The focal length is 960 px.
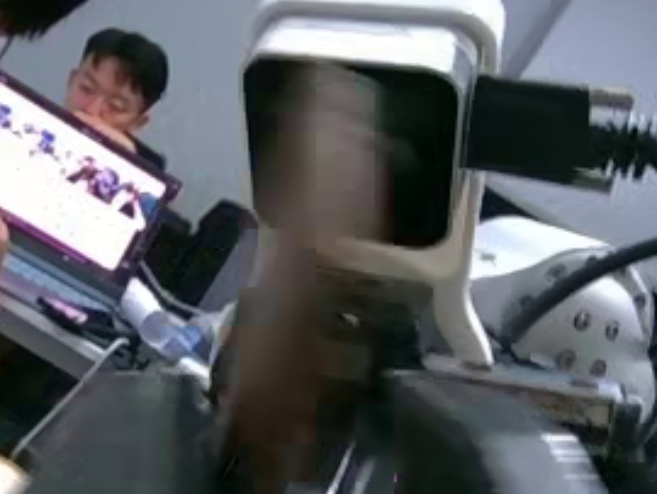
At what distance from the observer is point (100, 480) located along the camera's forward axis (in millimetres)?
64

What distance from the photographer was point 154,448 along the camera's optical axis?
0.068 m

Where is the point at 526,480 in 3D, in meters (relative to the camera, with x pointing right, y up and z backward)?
(0.015, -0.017, -0.071)

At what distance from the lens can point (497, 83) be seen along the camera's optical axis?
0.473 feet

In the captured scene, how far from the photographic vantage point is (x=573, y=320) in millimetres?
247

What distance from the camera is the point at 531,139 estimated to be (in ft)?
0.472

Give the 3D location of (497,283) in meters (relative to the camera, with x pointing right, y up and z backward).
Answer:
(0.041, -0.009, -0.239)

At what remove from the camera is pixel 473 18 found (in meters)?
0.146

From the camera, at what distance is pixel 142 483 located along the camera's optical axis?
0.210 ft

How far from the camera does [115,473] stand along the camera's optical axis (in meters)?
0.065

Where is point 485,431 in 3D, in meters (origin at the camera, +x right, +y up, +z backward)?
(0.012, -0.015, -0.077)

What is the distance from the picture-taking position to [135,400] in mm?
76
